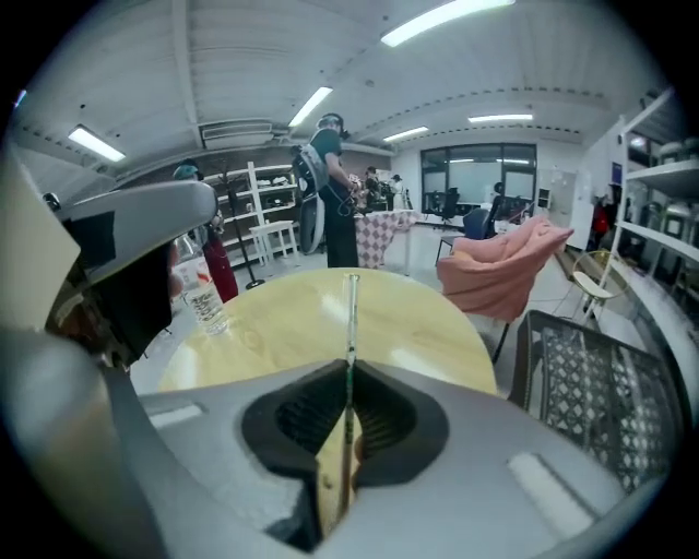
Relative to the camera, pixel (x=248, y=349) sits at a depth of 256 mm.
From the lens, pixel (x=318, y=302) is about 375 mm away.
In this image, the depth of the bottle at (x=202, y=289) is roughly 249 mm.
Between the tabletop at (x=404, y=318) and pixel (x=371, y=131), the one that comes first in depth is the tabletop at (x=404, y=318).
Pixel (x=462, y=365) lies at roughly 189 mm from the camera.
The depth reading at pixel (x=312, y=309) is 354 mm.
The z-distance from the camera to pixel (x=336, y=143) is 1003 mm.
